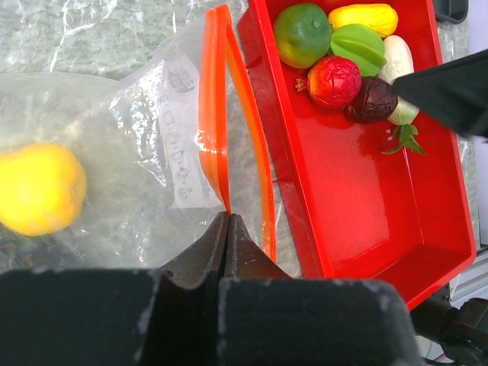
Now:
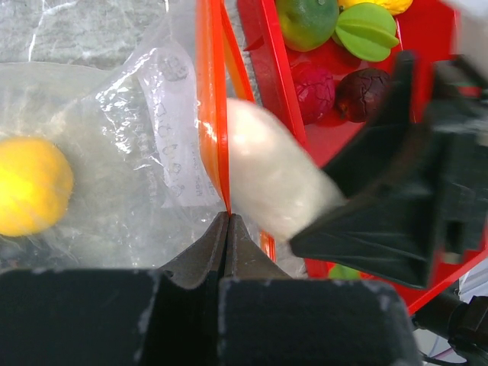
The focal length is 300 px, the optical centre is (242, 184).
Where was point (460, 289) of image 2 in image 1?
[450, 296]
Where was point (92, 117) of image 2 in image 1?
[105, 125]
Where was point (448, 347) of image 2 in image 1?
[442, 352]
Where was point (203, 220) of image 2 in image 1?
[206, 223]
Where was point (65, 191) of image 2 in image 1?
[81, 191]
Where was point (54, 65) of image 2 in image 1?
[72, 78]
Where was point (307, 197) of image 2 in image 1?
moved
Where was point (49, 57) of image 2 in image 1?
[69, 72]
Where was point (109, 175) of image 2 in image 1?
[119, 179]
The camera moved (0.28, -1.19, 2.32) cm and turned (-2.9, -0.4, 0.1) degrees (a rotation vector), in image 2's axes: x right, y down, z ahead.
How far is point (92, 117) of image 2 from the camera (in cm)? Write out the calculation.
Match in image 1: (105, 125)
Lens distortion: small
Corrected for the turn = (105, 125) rotated by (2.9, 0.4, -0.1) degrees = (106, 110)
Parallax in x = 106 − 92 = 14 px
Pixels from centre = 106 − 242 = -136 px
Depth = (focal length × move right − pixels from centre × move ahead) / parallax = (300 × 0.28 − (-136) × 2.32) / 14 = (84 − (-315.52)) / 14 = 399.52 / 14 = 28.5 cm
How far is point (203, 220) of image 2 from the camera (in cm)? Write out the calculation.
Match in image 1: (206, 223)
Lens distortion: small
Corrected for the turn = (206, 223) rotated by (2.9, 0.4, -0.1) degrees = (208, 208)
Parallax in y = 208 − 220 = -12 px
Pixels from centre = 208 − 184 = 24 px
Depth = (focal length × move down − pixels from centre × move ahead) / parallax = (300 × (-1.19) − 24 × 2.32) / (-12) = (-357 − 55.68) / (-12) = -412.68 / (-12) = 34.4 cm
